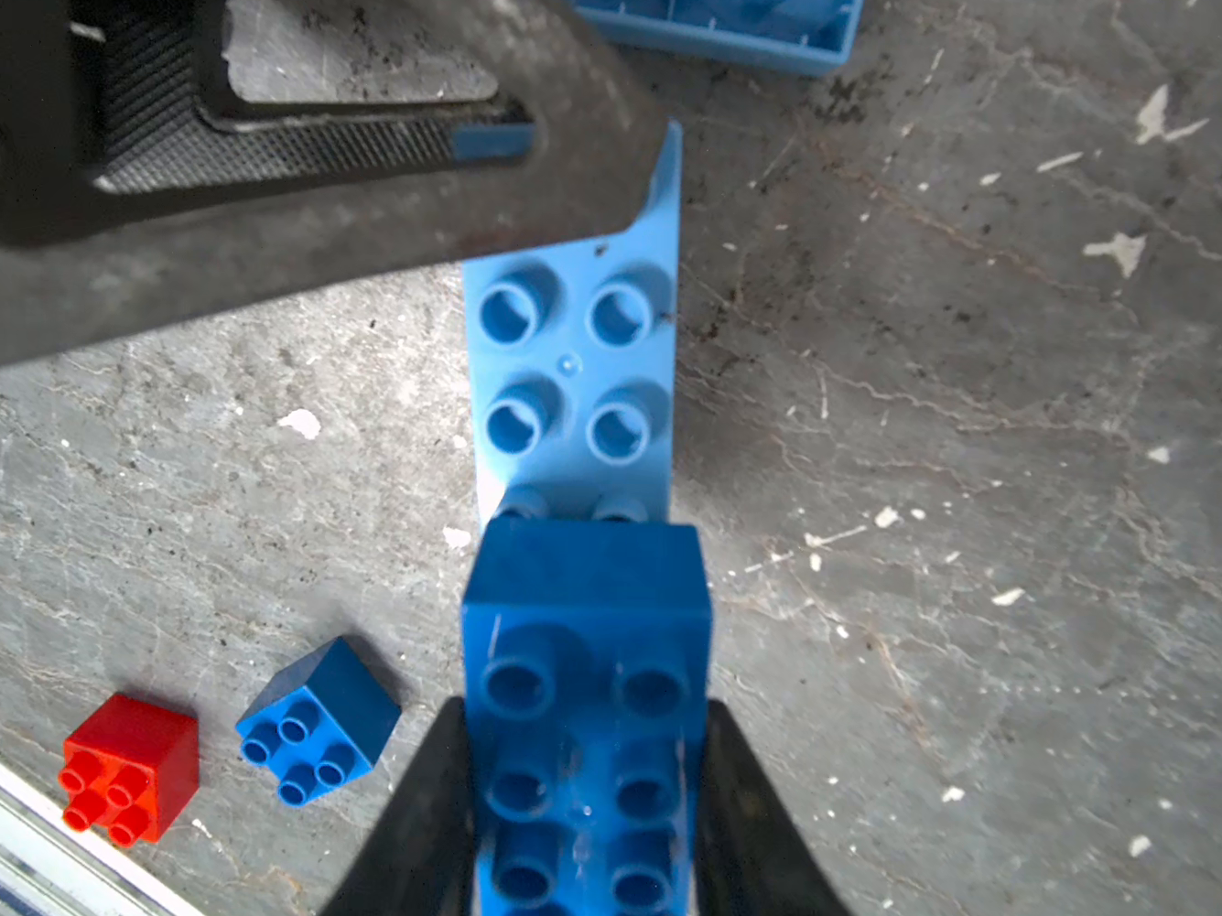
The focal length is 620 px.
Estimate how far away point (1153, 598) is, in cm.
15.1
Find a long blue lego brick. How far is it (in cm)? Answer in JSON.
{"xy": [587, 608], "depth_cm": 7.7}
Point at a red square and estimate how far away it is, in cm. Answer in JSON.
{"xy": [129, 776], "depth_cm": 19.2}
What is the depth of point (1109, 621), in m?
0.155
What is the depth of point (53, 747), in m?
0.225
